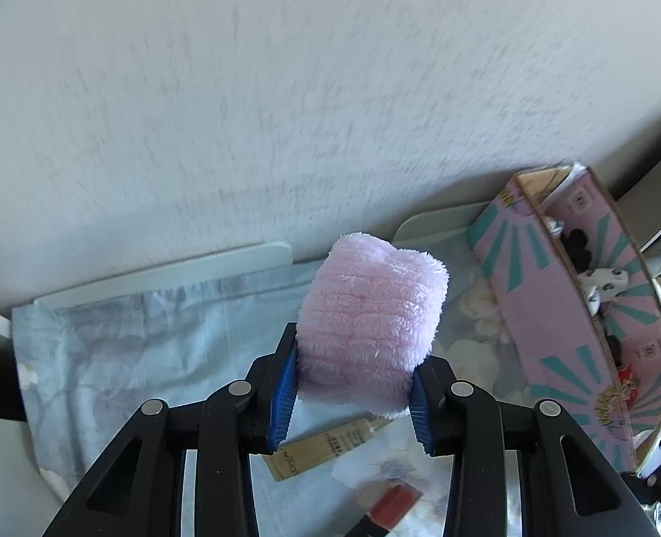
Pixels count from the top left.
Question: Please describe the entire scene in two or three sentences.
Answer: A black two-fingered gripper with blue inner pads holds a fluffy, pale pink, rolled or folded item above a surface covered with a light blue floral cloth. A gold tube and a small object with a red end and a black end lie on the cloth below. To the right stands an open pink-and-teal box containing several small items, and a pale textured wall fills the background.

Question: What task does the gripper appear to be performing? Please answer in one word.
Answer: Grasping

Question: From the camera, how far is the pink-and-teal cardboard box near x=572, y=329? Report lengths in inches.
Answer: 8.1 inches

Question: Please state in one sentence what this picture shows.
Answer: The picture shows a black gripper holding a fluffy pink item over a floral cloth, beside an open box decorated with rays.

